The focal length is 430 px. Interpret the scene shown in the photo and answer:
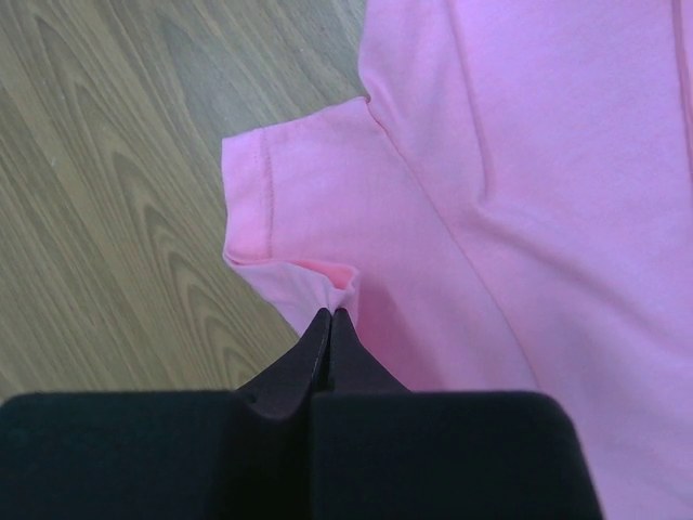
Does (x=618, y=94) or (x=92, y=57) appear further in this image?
(x=92, y=57)

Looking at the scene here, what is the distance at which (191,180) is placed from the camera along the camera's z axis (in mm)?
227

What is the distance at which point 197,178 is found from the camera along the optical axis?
226mm

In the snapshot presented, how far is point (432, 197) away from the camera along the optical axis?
0.627 feet

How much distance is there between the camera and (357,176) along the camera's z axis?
0.200 meters

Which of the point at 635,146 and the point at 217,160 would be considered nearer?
the point at 635,146

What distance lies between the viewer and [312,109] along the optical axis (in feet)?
0.672

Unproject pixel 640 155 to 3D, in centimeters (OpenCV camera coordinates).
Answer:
(11.5, -4.3, 16.7)

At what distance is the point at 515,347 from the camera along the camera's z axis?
0.193 m

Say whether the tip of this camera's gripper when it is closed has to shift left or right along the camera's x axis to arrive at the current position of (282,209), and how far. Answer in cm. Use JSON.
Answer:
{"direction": "left", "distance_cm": 2.8}

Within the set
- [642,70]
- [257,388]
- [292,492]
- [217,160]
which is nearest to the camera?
[292,492]

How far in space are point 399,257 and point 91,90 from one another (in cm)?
19.5

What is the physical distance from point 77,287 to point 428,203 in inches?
8.48

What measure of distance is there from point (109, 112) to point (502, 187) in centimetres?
21.2

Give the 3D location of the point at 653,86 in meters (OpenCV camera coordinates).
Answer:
(0.118, -0.068, 0.163)

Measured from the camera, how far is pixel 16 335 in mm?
277

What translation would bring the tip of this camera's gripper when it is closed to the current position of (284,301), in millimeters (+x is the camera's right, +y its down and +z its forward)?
(-27, 0, 64)

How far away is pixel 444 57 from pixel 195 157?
5.24 inches

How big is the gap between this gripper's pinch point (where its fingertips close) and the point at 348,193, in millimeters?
75

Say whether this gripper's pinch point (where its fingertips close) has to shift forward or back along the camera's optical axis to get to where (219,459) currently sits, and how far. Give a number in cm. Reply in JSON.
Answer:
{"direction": "back", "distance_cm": 11.5}

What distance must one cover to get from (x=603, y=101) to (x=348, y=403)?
18.5 cm

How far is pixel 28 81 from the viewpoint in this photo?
24.7 cm

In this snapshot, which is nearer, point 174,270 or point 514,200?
point 514,200

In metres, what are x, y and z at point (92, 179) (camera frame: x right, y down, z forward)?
(-0.148, -0.048, 0.244)

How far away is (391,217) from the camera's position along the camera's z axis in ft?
0.654

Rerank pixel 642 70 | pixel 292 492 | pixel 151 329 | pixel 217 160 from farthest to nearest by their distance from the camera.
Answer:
pixel 151 329, pixel 217 160, pixel 642 70, pixel 292 492

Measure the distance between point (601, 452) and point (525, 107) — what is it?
15.5cm
